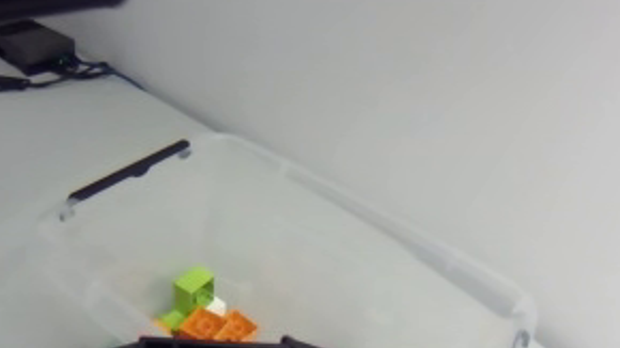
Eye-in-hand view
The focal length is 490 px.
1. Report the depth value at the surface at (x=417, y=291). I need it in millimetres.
approx. 333 millimetres
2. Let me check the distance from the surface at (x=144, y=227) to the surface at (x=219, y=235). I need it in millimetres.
approx. 84 millimetres
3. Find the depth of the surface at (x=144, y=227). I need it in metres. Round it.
approx. 0.34 metres
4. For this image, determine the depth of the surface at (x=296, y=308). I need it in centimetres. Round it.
approx. 39 centimetres
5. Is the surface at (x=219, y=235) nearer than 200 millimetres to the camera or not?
no
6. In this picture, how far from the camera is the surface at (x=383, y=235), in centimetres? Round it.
approx. 34 centimetres
